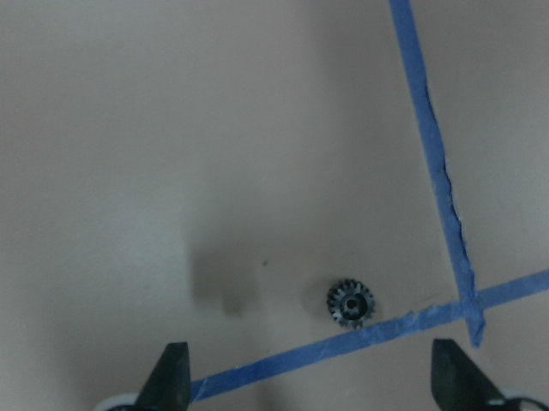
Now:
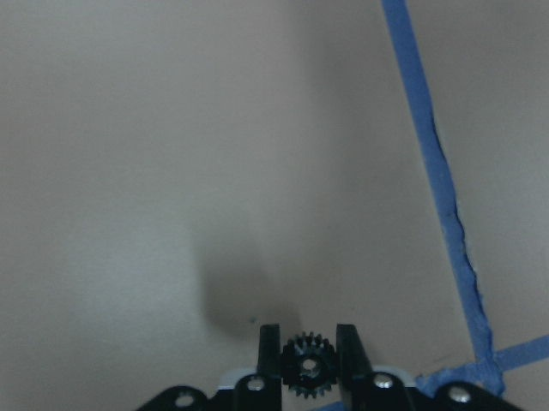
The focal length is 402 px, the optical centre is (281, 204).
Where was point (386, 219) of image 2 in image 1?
[383, 174]
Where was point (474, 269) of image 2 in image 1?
[460, 218]
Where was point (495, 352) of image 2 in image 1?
[476, 292]
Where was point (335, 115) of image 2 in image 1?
[340, 81]
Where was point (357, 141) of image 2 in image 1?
[358, 105]
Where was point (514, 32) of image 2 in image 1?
[498, 8]
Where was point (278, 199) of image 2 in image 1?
[289, 155]
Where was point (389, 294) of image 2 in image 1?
[384, 241]
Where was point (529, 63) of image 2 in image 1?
[512, 36]
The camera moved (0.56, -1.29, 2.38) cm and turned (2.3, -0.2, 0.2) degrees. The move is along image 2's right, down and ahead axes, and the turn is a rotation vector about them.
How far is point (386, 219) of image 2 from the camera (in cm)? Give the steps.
Same point in image 1: (383, 174)
Lens distortion: small
With the camera's turn undone = (383, 174) rotated by (-2.3, 0.2, -0.2) degrees = (384, 190)
Parallax in y = 190 - 219 = -29 px
Pixels from centre = 190 - 204 = -14 px
Depth = (focal length × move down - pixels from centre × move ahead) / parallax = (402 × (-1.29) - (-14) × 2.38) / (-29) = (-518.58 - (-33.32)) / (-29) = -485.26 / (-29) = 16.7 cm
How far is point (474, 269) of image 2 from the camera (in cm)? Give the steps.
Same point in image 1: (460, 218)
Lens distortion: small
With the camera's turn undone = (460, 218) rotated by (-2.3, 0.2, -0.2) degrees = (462, 234)
Parallax in y = 234 - 269 = -35 px
Pixels from centre = 234 - 204 = 30 px
Depth = (focal length × move down - pixels from centre × move ahead) / parallax = (402 × (-1.29) - 30 × 2.38) / (-35) = (-518.58 - 71.4) / (-35) = -589.98 / (-35) = 16.9 cm
